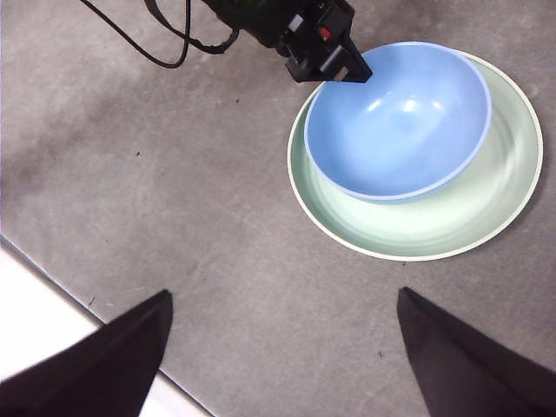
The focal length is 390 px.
The lateral correction needed for the plate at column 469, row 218 is to the right.
For a straight-on approach to the pale strip, shift the end effector 237 millimeters to the left and 172 millimeters down.
In the left-right direction, the bowl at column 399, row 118 is displaced from the claw by 102 millimeters to the right.
For the fingertips to be even with the bowl, the arm must advance 252 millimeters.
Moving straight along its axis, the tool tip reaches the level of the pale strip after 202 millimeters.
For the fingertips to be even with the plate, the arm must advance 182 millimeters.
